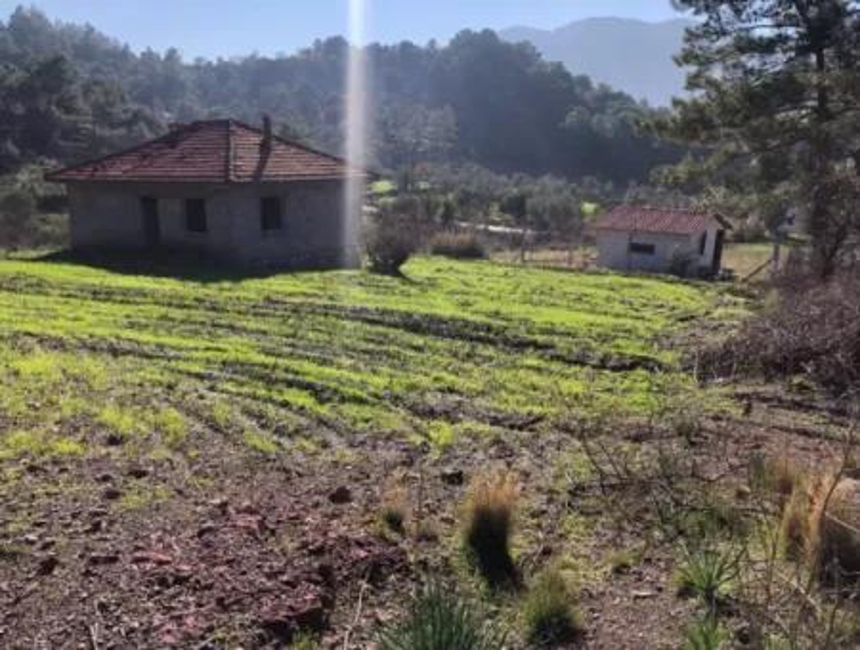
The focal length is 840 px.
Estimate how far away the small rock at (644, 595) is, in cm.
459.4
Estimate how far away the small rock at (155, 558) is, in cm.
468.6
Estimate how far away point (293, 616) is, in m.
4.17
